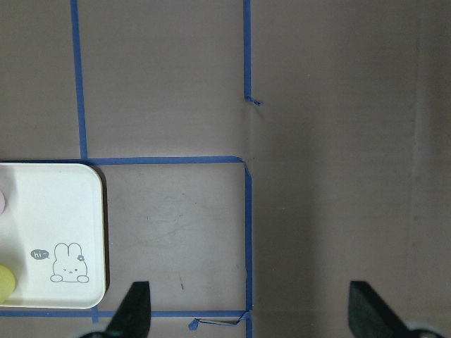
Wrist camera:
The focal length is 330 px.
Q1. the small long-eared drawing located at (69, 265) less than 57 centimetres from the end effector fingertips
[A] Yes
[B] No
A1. A

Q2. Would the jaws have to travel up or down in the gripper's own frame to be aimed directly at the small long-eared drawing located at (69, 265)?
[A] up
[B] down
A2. B

